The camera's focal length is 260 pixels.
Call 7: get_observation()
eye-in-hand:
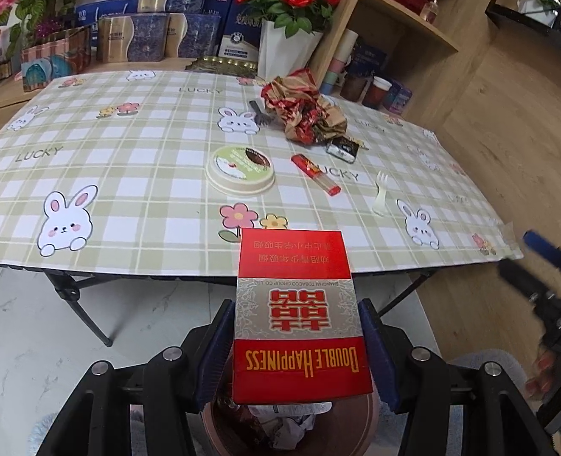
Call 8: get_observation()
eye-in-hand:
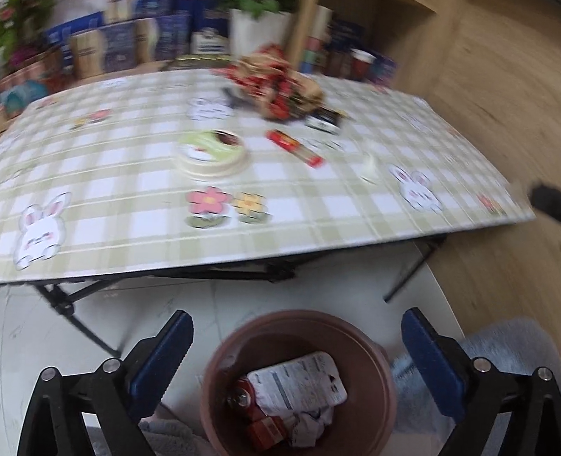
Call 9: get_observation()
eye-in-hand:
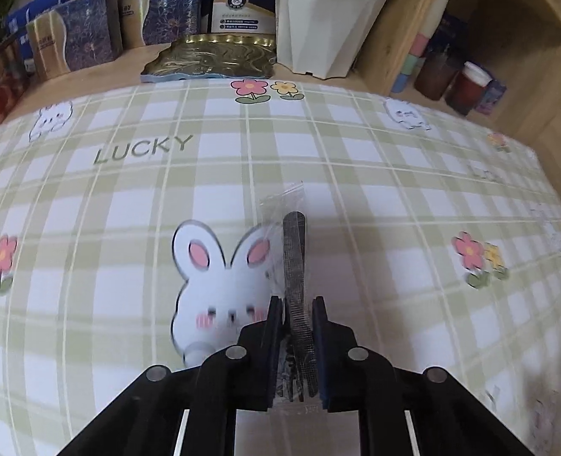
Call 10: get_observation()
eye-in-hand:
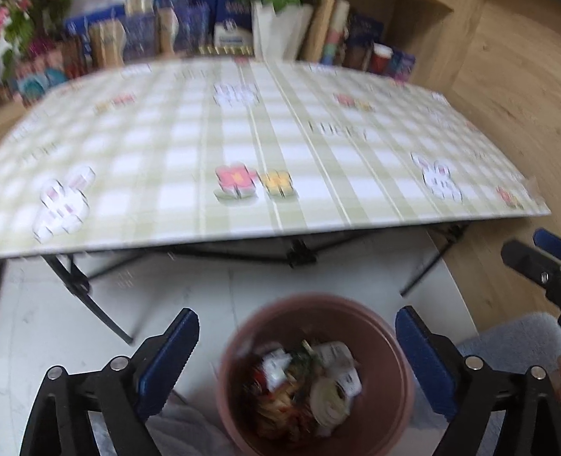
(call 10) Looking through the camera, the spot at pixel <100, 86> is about 0.414 m away.
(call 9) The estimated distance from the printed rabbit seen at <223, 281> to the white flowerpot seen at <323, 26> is 0.346 m.
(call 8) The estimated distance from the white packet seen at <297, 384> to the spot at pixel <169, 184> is 0.393 m.
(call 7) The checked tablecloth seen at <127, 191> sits 0.260 m from the camera.
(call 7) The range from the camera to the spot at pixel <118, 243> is 0.218 m.
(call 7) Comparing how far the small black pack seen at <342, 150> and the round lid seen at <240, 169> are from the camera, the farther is the small black pack.
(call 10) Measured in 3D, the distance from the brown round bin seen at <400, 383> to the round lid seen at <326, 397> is 0.125 m.
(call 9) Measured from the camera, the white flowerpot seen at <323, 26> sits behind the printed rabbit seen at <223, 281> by 0.128 m.
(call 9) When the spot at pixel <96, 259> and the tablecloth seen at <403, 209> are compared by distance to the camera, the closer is the spot at pixel <96, 259>.
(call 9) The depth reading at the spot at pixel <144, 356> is 0.118 m.
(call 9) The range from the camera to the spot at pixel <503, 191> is 0.265 m.
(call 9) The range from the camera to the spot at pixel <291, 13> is 0.273 m.
